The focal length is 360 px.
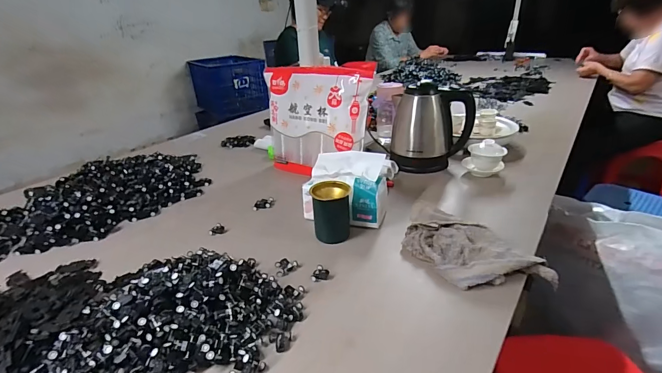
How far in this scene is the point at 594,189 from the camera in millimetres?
1411

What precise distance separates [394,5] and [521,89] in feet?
4.373

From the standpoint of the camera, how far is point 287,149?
985 mm

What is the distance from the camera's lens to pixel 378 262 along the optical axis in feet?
2.061

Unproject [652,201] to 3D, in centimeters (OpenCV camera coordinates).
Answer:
(116.0, 5.3, 128.1)

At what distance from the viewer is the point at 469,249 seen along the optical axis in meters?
0.576

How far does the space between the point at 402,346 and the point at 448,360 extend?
0.057 meters

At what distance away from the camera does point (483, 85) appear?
1753 millimetres

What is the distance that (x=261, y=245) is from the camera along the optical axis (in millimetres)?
689

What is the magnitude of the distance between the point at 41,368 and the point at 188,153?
0.777 meters

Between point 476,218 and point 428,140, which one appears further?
point 428,140

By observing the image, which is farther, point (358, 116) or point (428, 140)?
point (428, 140)

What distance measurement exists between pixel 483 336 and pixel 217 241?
489mm

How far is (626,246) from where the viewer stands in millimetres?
808

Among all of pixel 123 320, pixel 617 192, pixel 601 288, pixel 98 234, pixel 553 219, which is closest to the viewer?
pixel 123 320

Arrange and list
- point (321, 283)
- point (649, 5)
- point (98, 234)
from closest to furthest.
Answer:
1. point (321, 283)
2. point (98, 234)
3. point (649, 5)

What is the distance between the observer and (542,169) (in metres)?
0.921

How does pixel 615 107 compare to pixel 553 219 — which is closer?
pixel 553 219

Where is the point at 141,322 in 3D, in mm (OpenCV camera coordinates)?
(-245, 175, 458)

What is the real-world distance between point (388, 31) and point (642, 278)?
232.2cm

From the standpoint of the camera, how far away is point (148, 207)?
0.821 metres

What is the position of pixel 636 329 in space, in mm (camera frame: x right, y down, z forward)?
(681, 319, 793)

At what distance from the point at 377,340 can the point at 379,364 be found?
3.5 centimetres
